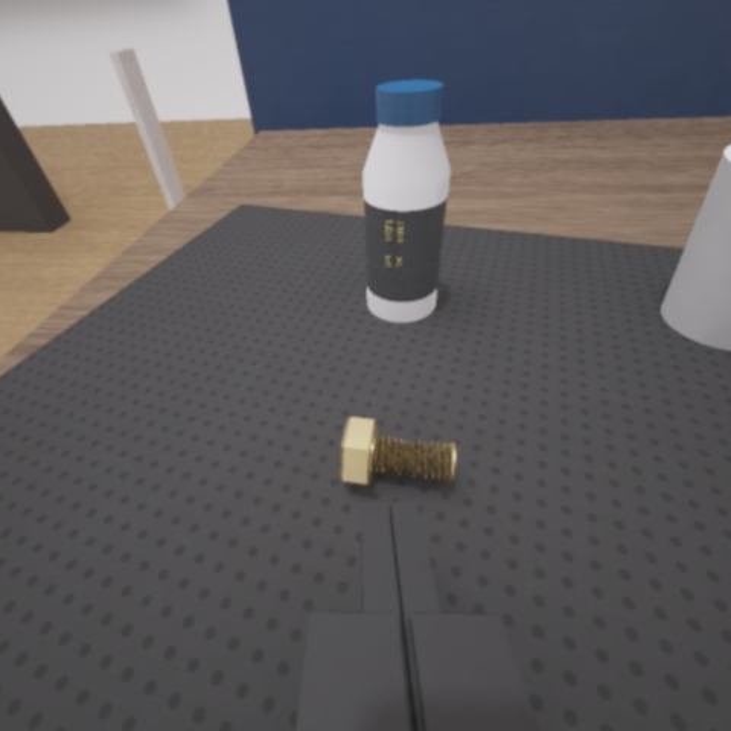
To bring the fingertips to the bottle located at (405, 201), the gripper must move 0.5 inches to the right, 4.0 inches up and 4.2 inches forward.
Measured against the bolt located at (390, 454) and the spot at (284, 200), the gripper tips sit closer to the bolt located at (390, 454).
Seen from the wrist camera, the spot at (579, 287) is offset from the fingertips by 5.5 inches to the right.
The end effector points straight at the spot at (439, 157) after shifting 1.1 inches to the right and 4.7 inches up.
